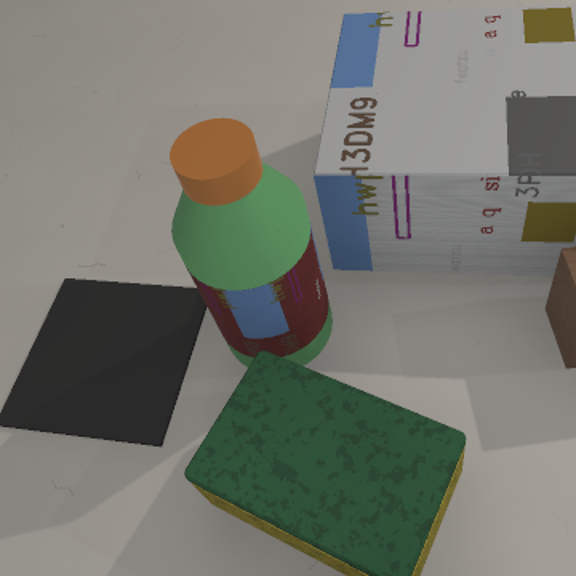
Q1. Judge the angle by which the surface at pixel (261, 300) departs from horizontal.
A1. Roughly 90 degrees

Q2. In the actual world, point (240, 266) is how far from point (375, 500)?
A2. Roughly 97 millimeters

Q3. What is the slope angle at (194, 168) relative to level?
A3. Roughly 1 degree

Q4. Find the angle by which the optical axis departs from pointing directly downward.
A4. Roughly 36 degrees

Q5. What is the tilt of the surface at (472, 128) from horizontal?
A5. Roughly 0 degrees

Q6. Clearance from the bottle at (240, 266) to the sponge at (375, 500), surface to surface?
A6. Roughly 8 millimeters

